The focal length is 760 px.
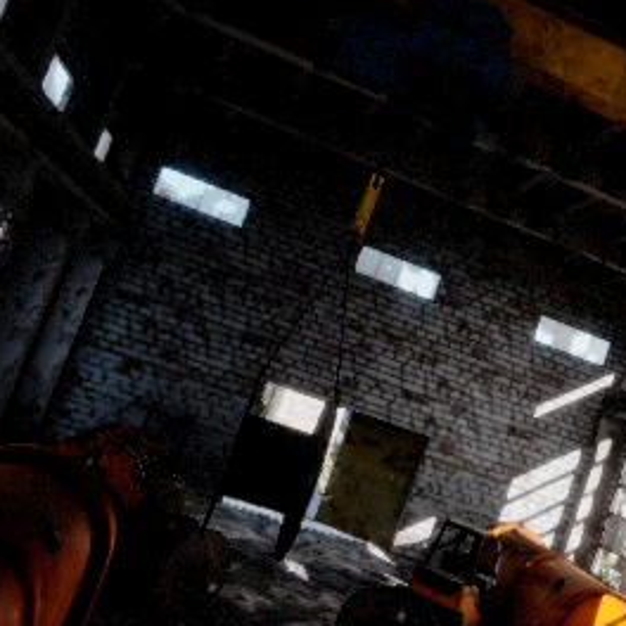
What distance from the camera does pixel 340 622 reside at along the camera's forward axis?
12724 mm

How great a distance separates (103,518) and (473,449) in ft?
51.1

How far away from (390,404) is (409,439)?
1.53 metres

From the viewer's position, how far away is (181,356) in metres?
23.7

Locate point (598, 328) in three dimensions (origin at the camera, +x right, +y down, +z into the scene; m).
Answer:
(9.78, 0.56, 24.60)

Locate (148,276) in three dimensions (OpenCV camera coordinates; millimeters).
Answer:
(-4651, -1015, 23809)

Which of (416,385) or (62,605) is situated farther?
(416,385)

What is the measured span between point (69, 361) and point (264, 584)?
1017 centimetres

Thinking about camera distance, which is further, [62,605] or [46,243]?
[46,243]

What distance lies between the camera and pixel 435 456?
2399cm

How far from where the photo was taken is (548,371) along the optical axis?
960 inches

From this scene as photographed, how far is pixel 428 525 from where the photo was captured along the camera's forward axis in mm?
23855

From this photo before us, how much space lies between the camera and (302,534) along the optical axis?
22619 millimetres

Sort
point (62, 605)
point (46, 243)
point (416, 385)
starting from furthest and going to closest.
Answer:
point (416, 385) → point (46, 243) → point (62, 605)

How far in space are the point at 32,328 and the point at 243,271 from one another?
683 centimetres

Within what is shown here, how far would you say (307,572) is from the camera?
18372 mm

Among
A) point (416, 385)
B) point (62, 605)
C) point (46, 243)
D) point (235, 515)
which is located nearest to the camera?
point (62, 605)

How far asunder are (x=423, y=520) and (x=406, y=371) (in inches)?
190

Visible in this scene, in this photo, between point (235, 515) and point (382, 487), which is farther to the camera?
point (382, 487)

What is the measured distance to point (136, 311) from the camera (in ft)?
77.8

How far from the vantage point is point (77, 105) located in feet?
62.0

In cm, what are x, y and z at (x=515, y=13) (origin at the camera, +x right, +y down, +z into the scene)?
(206, -300, 750)

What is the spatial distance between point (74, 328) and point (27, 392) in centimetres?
217
